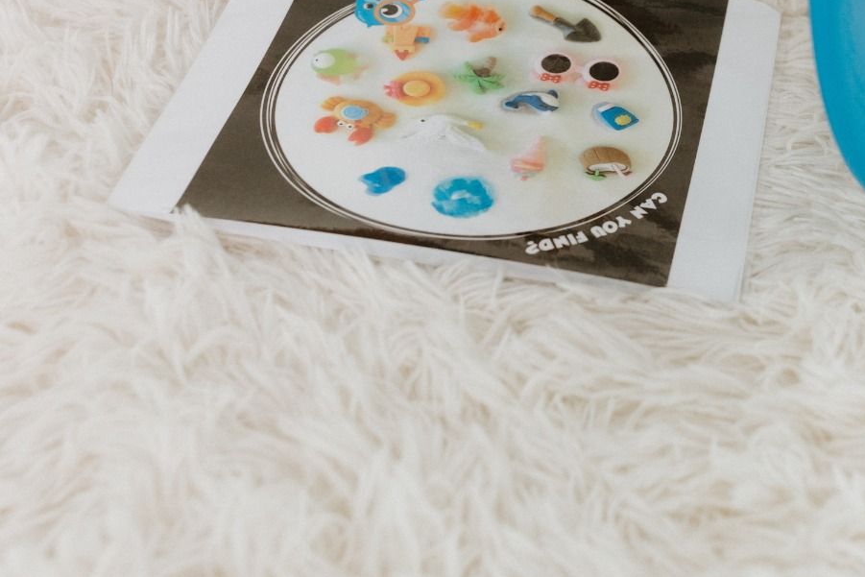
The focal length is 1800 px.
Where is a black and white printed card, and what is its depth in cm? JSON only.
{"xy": [476, 116], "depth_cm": 87.9}
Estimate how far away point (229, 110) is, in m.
0.883
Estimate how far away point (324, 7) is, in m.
0.943
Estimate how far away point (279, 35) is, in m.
0.926
